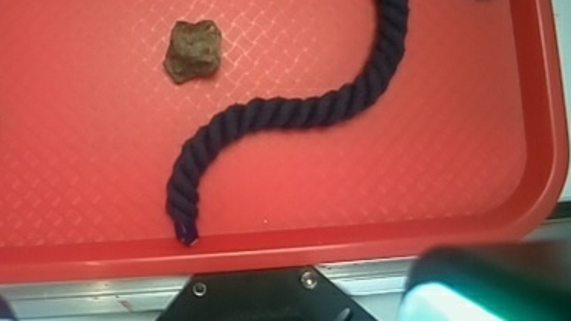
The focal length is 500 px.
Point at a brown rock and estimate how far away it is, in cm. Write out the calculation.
Position in the image: (195, 50)
Edge pixels: (192, 23), (192, 79)
Apparent size = 79 − 23 = 56 px
Physical size ≈ 3.2 cm
Distance = focal length × physical size / apparent size = 500 × 3.2 / 56 = 28.6 cm
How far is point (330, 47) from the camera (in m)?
0.302
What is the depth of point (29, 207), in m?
0.290
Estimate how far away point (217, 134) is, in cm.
28.8
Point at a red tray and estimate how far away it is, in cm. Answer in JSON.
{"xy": [529, 0], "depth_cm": 28.8}
